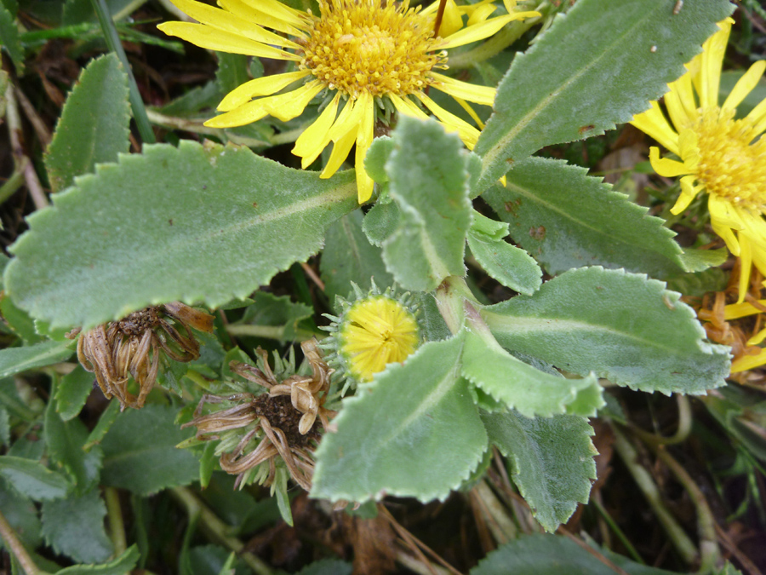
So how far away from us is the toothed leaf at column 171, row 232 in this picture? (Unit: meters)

Approx. 0.091 metres.

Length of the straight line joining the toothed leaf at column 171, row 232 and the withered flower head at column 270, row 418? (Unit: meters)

Approx. 0.032 metres.

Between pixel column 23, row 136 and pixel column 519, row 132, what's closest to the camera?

Pixel column 519, row 132.

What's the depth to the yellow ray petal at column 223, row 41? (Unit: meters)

Approx. 0.108 metres.

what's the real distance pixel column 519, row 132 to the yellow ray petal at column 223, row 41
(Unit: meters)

Approx. 0.044 metres.

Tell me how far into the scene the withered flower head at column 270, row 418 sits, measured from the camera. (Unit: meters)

Approx. 0.108 metres.

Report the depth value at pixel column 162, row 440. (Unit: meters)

Approx. 0.131 metres.

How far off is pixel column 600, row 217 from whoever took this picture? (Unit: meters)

Approx. 0.114 metres.

